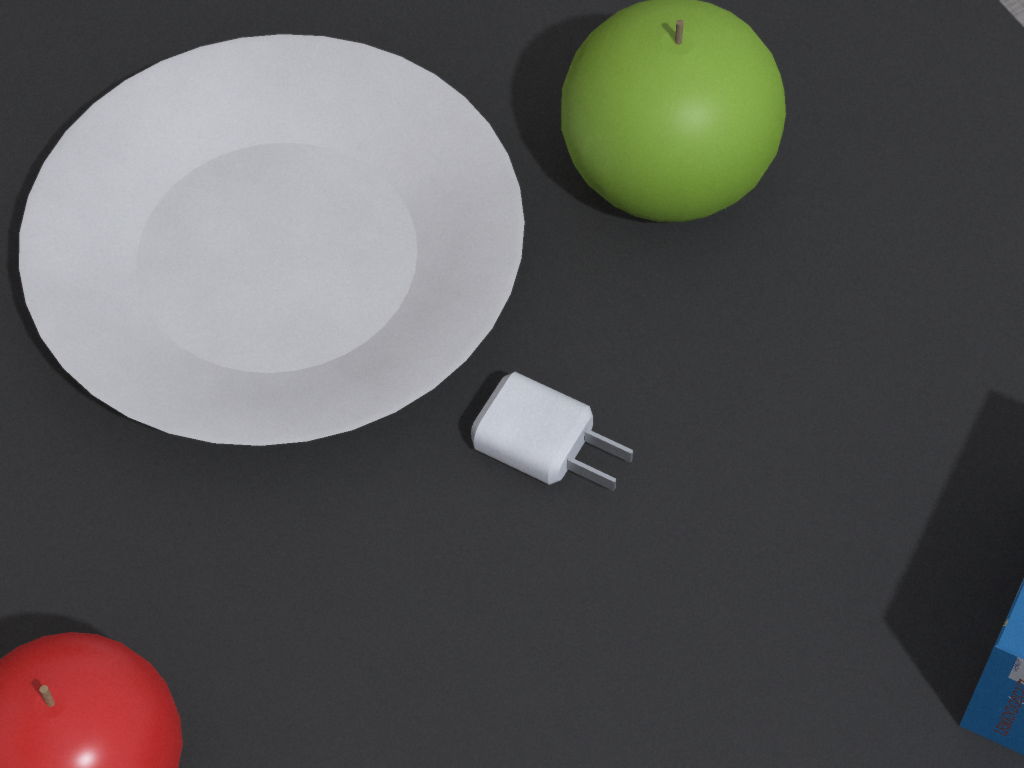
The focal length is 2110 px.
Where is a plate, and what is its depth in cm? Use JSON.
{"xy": [271, 239], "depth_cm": 78.3}
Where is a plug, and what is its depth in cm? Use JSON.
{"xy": [540, 431], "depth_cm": 72.4}
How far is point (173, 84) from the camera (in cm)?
80.5
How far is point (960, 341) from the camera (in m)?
0.761
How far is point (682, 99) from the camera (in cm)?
73.1
